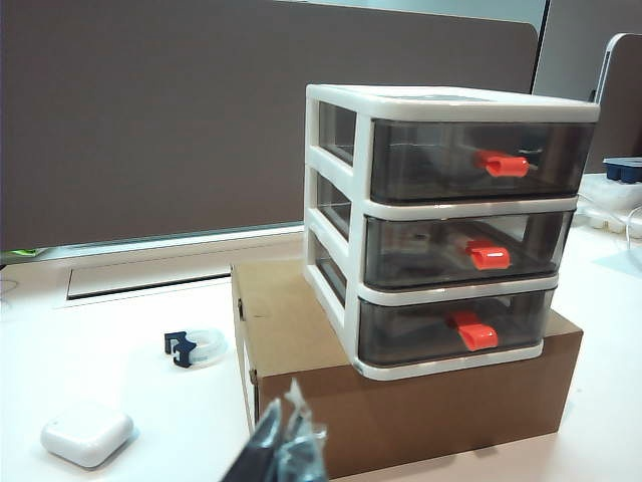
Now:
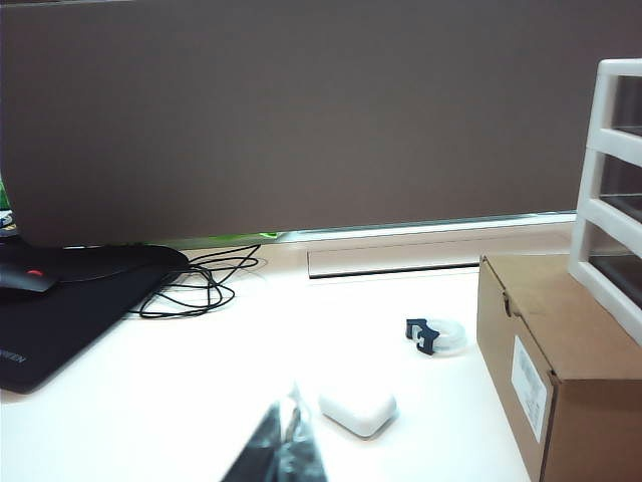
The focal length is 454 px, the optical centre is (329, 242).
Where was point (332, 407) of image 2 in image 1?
[57, 442]
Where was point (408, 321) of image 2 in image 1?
[166, 336]
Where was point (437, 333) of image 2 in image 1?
[194, 345]
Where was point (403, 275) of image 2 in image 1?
[177, 287]
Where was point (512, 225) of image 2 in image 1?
[293, 231]
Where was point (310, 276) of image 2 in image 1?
[68, 297]
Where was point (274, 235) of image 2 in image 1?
[32, 252]
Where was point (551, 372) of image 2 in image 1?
[254, 371]
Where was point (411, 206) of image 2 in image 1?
[194, 215]
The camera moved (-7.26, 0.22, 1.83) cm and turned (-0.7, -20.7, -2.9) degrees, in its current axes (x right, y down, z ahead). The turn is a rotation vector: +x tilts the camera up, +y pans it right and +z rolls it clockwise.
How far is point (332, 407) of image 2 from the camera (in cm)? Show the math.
In image 1: (57, 442)
Lens distortion: small
Without the rotation = (57, 442) rotated by (0.7, 20.7, 2.9) degrees = (240, 401)
Disparity in x = 240 − 332 = -92 px
Pixels from centre = 240 − 329 = -89 px
Depth = (focal length × move right − pixels from centre × move ahead) ÷ disparity = (454 × (-7.26) − (-89) × 1.83) ÷ (-92) = (-3296.04 − (-162.87)) ÷ (-92) = -3133.17 ÷ (-92) = 34.1 cm
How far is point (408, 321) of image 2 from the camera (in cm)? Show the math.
In image 1: (166, 336)
Lens distortion: small
Without the rotation = (166, 336) rotated by (0.7, 20.7, 2.9) degrees = (333, 321)
Disparity in x = 333 − 408 = -75 px
Pixels from centre = 333 − 329 = 4 px
Depth = (focal length × move right − pixels from centre × move ahead) ÷ disparity = (454 × (-7.26) − 4 × 1.83) ÷ (-75) = (-3296.04 − 7.32) ÷ (-75) = -3303.36 ÷ (-75) = 44.0 cm
